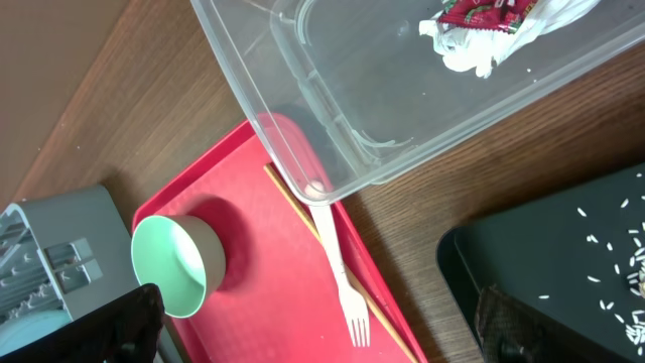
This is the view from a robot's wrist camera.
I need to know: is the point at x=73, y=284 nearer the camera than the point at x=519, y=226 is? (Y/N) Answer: N
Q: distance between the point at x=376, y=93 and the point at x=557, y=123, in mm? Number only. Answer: 132
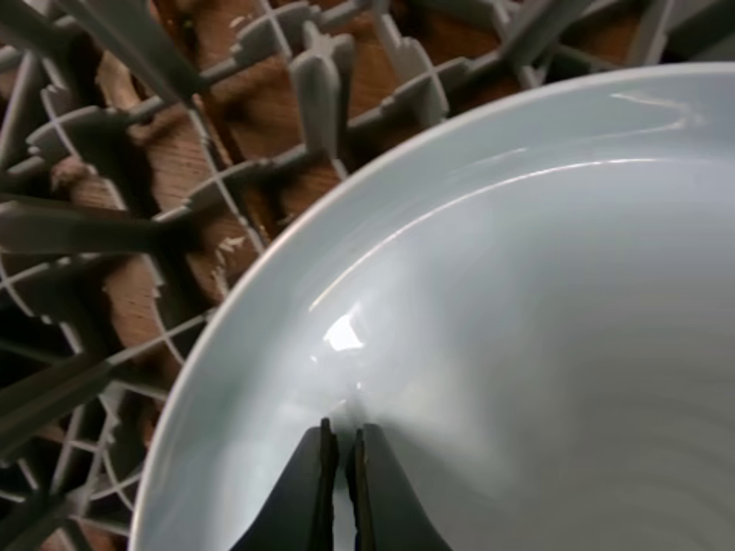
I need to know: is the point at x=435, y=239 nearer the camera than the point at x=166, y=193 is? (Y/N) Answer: Y
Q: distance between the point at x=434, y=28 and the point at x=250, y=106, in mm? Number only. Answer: 73
